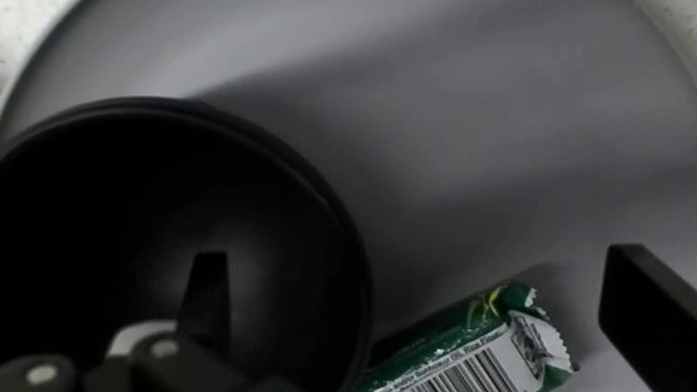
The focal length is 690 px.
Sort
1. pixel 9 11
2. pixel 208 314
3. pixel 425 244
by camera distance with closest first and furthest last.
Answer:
pixel 208 314, pixel 9 11, pixel 425 244

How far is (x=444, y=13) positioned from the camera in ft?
0.74

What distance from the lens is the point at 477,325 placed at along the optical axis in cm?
24.6

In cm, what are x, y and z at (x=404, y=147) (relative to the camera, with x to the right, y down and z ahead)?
(1.9, -1.7, 24.3)

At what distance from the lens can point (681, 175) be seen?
24.6 centimetres

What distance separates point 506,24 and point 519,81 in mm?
20

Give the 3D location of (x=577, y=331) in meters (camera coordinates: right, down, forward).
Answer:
(0.087, 0.052, 0.275)

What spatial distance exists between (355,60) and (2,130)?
0.12 meters

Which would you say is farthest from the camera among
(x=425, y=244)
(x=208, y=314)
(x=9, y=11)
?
(x=425, y=244)

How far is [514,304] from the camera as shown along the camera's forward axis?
0.803ft

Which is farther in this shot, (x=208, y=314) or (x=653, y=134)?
(x=653, y=134)

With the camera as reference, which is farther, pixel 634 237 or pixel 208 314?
pixel 634 237

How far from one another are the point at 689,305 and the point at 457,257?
0.13 m

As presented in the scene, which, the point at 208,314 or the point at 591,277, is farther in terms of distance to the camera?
the point at 591,277

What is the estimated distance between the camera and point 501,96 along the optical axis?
0.777ft

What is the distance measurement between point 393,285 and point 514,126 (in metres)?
0.07

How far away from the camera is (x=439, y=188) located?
250 millimetres

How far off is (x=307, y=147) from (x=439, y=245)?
61mm

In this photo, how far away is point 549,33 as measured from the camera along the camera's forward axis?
22.8cm

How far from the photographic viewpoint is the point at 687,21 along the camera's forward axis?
234 millimetres

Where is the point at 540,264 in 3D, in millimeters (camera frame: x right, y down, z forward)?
(70, 25, 263)

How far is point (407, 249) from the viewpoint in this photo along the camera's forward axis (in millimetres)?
258

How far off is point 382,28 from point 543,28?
0.05 m
